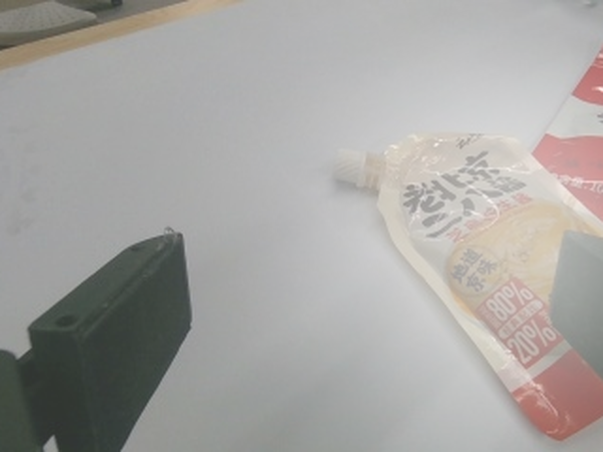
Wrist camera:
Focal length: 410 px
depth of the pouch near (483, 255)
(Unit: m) 0.17 m
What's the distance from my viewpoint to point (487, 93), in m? 0.28 m
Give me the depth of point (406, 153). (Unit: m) 0.23 m
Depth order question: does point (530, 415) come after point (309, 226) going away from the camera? no
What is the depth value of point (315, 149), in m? 0.25 m
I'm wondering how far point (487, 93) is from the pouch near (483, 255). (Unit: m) 0.16 m
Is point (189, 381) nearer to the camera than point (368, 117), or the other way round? point (189, 381)
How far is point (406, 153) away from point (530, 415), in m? 0.14 m
